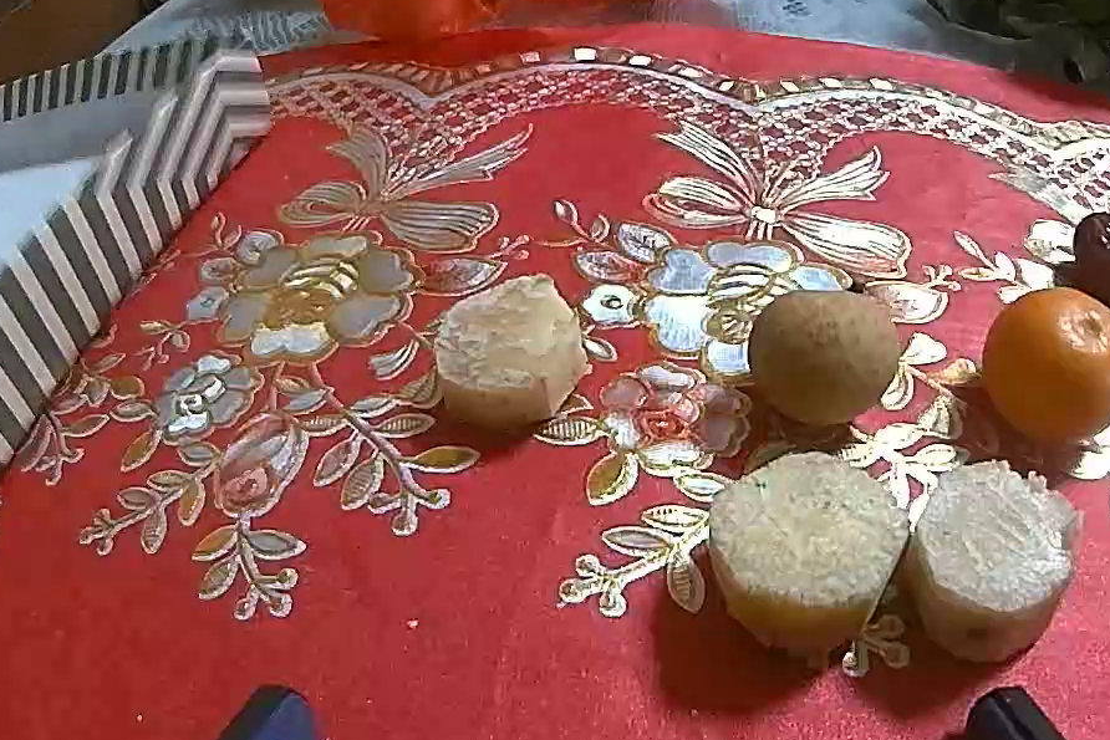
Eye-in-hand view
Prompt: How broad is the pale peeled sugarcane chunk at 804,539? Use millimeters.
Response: I'd say 29 millimeters.

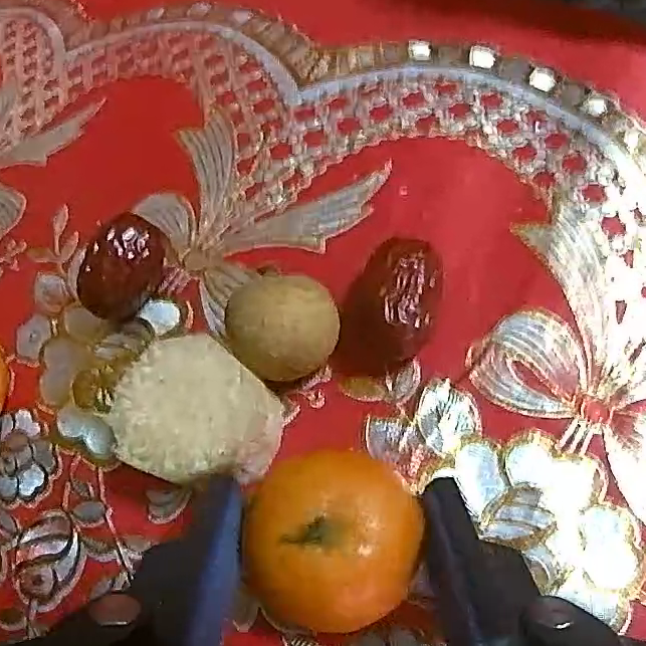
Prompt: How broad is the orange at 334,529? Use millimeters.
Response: I'd say 31 millimeters.

